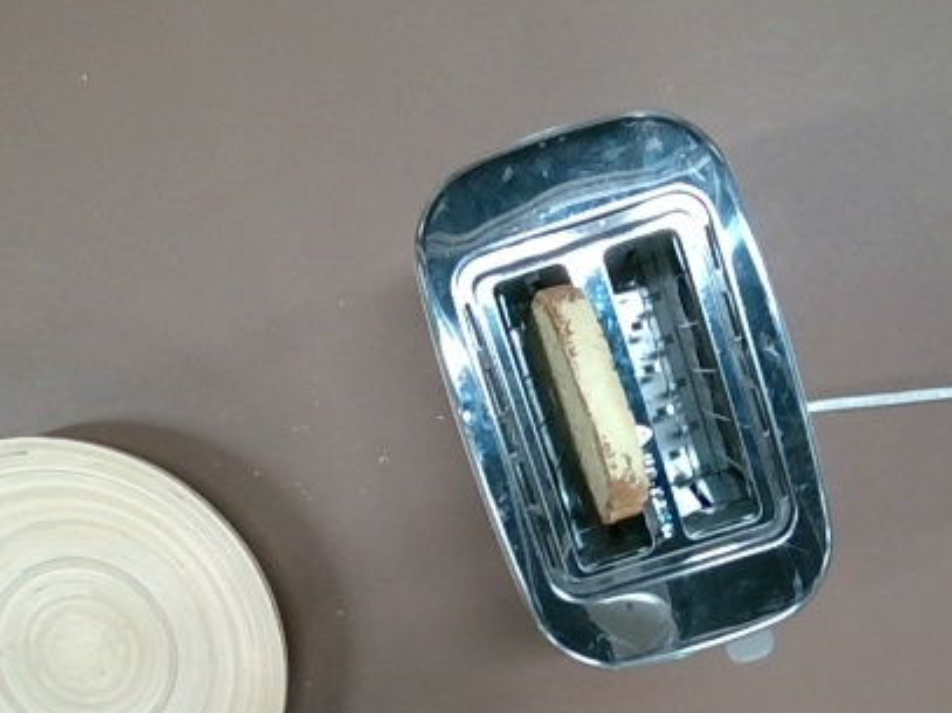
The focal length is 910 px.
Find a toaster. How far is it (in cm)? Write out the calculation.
Location: (684, 606)
Edge pixels: (540, 134), (710, 644)
Apparent span = √((710 - 540)² + (644 - 134)²) = 538 px
True span ≈ 24.5 cm
Distance = focal length · true span / apparent span = 910 · 24.5 / 538 = 41.4 cm
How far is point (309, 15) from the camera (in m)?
0.560
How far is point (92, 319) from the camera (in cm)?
59.3
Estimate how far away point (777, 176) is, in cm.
56.4
